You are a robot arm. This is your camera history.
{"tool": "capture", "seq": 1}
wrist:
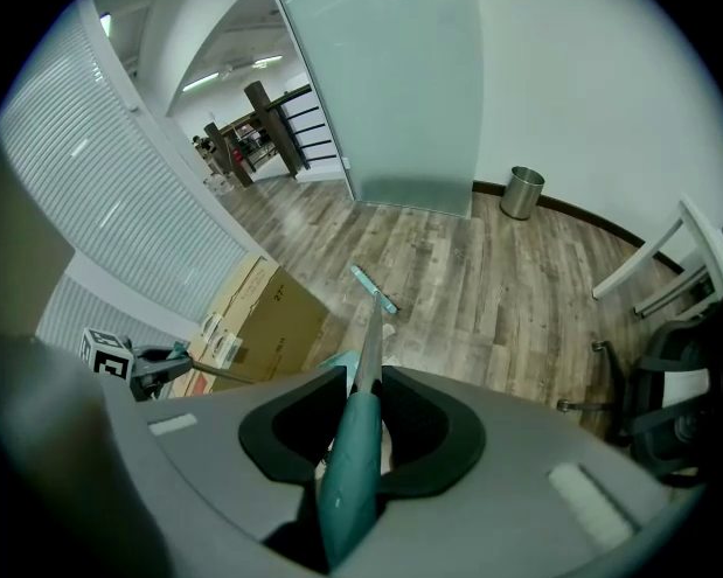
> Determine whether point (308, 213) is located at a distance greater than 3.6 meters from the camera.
no
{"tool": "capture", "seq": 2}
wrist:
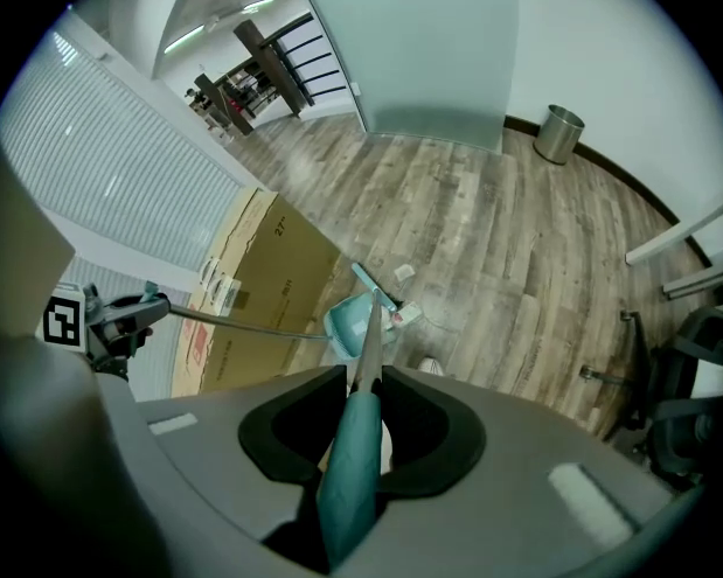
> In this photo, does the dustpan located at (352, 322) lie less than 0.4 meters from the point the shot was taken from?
no
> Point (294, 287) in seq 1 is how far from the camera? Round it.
0.7 meters
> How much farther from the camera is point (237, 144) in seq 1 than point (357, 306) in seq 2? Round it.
1.4 meters
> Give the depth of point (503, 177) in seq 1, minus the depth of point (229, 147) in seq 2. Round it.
-1.2 meters
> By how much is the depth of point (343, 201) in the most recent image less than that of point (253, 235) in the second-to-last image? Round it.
0.7 meters
